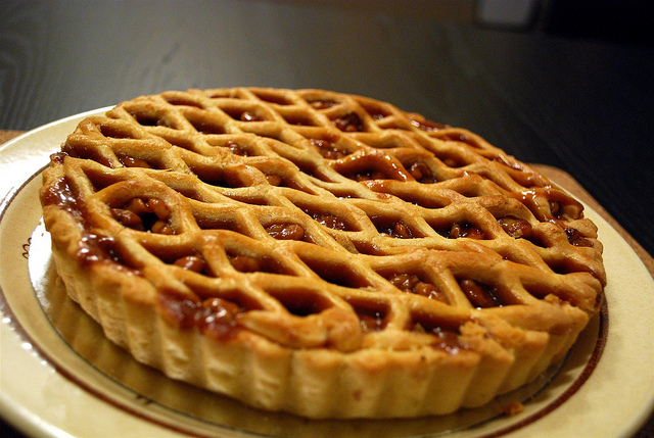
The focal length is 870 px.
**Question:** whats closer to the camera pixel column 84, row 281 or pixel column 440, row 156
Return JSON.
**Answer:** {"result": "pixel column 84, row 281"}

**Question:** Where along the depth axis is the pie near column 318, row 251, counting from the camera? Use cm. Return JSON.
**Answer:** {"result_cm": 35.1}

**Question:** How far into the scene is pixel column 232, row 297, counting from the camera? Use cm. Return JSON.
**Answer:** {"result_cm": 32.5}

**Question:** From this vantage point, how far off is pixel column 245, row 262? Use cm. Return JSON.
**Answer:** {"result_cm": 34.0}

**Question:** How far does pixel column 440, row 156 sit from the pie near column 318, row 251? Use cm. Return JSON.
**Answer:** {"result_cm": 13.7}

